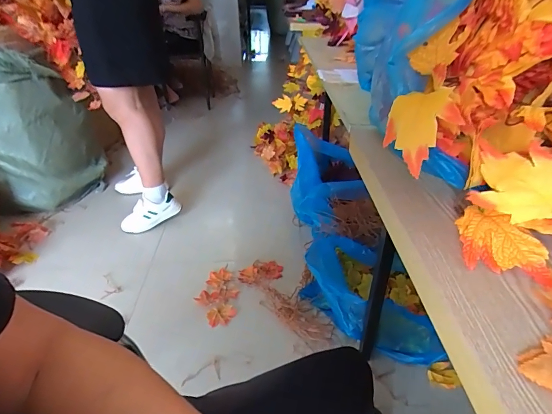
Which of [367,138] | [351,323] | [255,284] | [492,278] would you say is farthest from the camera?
[255,284]

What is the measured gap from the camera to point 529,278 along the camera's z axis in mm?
292

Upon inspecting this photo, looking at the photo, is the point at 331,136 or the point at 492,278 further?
the point at 331,136

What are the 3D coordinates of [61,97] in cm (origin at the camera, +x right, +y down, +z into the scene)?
(-102.6, -52.8, 177.6)

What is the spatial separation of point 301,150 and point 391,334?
0.854 metres

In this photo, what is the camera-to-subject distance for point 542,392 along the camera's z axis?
8.38 inches

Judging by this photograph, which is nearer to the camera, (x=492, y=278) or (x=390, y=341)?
(x=492, y=278)

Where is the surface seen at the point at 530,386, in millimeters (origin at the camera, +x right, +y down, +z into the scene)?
(163, 115, 216)

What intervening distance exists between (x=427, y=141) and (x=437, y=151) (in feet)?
0.166

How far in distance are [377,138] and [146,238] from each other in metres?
1.308

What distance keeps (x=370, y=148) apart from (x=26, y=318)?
491mm

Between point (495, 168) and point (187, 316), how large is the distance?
1.113 metres

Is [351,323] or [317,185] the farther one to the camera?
[317,185]

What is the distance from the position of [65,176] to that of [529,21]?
1.925 m

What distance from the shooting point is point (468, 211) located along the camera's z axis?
336 mm

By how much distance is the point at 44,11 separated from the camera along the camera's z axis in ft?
5.349

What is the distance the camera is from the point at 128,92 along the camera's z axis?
4.808ft

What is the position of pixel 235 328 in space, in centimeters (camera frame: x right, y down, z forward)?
(-12.8, 39.9, 116.8)

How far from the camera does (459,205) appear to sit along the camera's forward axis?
0.366m

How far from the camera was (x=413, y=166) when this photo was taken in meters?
0.370

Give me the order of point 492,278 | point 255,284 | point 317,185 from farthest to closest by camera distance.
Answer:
point 317,185, point 255,284, point 492,278

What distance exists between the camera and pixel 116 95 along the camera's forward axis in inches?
57.21

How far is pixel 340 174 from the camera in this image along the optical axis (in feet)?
5.870
